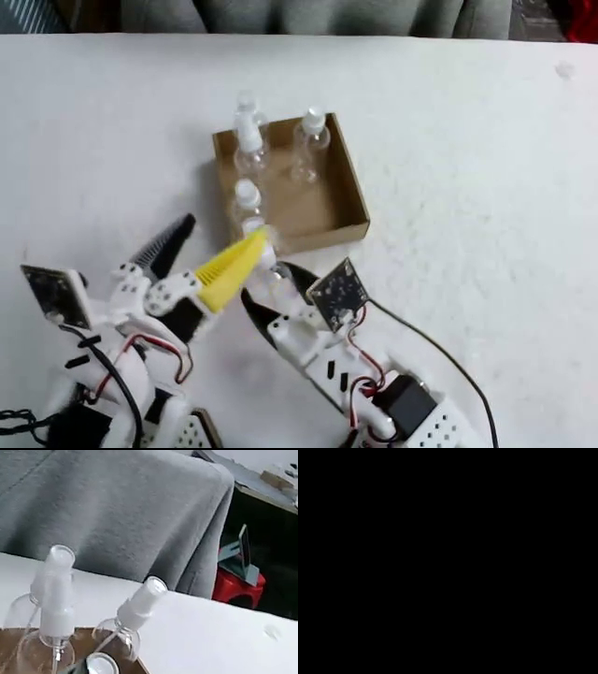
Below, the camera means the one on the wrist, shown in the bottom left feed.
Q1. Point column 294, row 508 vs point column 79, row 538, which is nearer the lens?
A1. Point column 79, row 538

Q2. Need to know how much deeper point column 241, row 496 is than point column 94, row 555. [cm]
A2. Approx. 118.5cm

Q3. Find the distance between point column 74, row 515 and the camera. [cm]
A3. Approx. 50.0cm

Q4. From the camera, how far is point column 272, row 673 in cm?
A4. Approx. 55.2cm

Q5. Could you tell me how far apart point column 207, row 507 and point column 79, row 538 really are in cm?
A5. Approx. 19.1cm

